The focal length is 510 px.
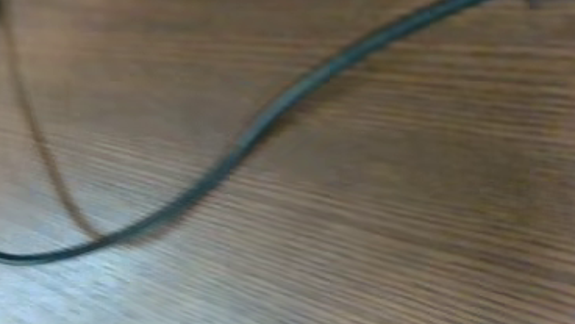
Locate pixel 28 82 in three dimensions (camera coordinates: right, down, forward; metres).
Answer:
(-0.132, -0.041, 0.243)

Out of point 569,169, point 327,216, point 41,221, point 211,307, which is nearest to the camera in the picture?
point 569,169

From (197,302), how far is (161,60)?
96 millimetres

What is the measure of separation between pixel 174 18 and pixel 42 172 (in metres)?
0.105

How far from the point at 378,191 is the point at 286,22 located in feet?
0.211

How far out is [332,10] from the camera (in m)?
0.164

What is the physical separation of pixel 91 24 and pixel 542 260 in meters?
0.195

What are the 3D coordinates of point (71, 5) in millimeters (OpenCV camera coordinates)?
(-102, -74, 228)

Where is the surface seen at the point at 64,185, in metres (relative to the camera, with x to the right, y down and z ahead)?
(-0.105, 0.011, 0.228)

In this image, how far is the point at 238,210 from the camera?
18.0 centimetres

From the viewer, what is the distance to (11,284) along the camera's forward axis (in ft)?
0.815

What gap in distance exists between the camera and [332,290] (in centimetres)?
16.3

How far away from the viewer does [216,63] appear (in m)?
0.186

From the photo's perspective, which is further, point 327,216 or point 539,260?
point 327,216

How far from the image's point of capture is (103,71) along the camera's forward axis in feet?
0.707

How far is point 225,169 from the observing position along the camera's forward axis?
7.20 inches

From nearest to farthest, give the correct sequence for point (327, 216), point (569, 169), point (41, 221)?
1. point (569, 169)
2. point (327, 216)
3. point (41, 221)

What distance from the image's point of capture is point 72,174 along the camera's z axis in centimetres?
22.5

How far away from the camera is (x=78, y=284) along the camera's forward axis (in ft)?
0.727

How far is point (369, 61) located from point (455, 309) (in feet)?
0.245

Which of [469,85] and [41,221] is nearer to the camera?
[469,85]
